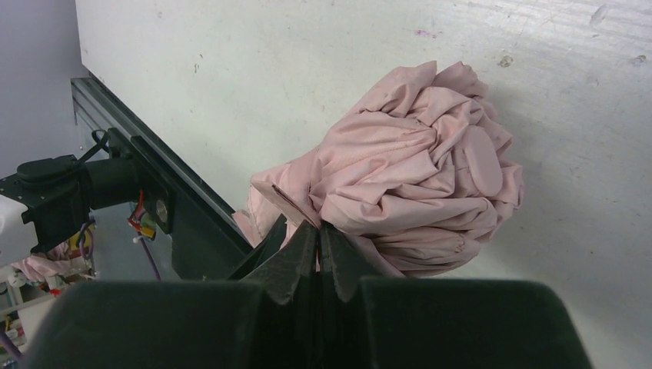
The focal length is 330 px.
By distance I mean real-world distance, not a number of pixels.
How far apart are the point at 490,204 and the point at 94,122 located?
2.132 feet

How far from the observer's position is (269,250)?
0.638 feet

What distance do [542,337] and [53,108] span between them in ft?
2.551

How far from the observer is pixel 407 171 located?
0.363 feet

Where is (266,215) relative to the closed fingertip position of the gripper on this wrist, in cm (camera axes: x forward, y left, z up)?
(5.6, 3.2, -0.1)

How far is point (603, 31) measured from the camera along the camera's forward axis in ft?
0.395

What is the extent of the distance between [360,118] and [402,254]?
0.173ft

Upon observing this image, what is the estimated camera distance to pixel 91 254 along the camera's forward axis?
2.569 ft

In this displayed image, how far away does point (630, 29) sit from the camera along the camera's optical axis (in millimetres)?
116

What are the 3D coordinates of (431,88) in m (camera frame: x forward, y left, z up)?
(0.118, -0.038, 0.034)

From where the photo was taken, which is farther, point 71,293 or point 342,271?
point 342,271

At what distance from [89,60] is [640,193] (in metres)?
0.661

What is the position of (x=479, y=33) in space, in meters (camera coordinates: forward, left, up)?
(0.148, -0.070, 0.067)

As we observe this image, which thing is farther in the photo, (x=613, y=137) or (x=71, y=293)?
(x=613, y=137)

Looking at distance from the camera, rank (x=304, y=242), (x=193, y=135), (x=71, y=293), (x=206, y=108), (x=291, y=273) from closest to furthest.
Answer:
1. (x=71, y=293)
2. (x=291, y=273)
3. (x=304, y=242)
4. (x=206, y=108)
5. (x=193, y=135)

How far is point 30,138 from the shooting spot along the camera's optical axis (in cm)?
59.5

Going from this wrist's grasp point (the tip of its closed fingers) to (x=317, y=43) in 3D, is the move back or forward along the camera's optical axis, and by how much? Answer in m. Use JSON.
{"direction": "forward", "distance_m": 0.062}

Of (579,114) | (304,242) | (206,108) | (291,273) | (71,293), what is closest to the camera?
(71,293)

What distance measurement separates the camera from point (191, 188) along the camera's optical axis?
0.385 metres

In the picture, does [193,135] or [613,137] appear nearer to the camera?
[613,137]

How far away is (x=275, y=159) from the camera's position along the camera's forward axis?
264 millimetres

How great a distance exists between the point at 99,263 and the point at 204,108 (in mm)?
651

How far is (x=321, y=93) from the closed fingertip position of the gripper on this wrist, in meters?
0.103

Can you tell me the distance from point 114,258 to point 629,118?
2.544ft

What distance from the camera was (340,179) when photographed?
0.122m

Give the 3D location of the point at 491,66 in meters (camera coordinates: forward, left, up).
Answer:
(0.148, -0.075, 0.052)

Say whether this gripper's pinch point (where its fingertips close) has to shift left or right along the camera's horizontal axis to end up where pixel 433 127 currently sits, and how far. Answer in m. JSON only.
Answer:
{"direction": "right", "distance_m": 0.041}
